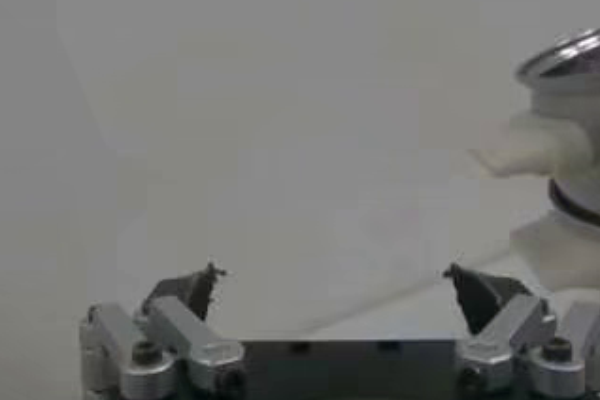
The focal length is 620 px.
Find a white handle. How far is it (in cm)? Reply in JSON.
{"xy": [544, 148], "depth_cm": 29.6}
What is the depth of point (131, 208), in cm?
65.4
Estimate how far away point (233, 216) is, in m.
0.661
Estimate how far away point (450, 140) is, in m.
0.659
